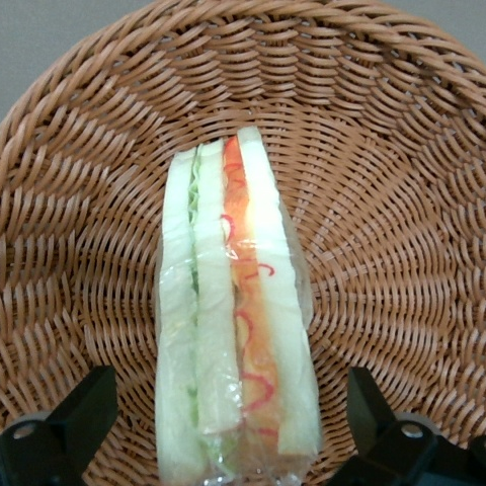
fingertip line-up move for the woven basket at (423, 224): Right by 10 cm, up by 6 cm.
Gripper-view vertical move to the sandwich at (233, 324): Up.
jaw tips to the woven basket at (423, 224) forward along the gripper's pointing direction: 7 cm.
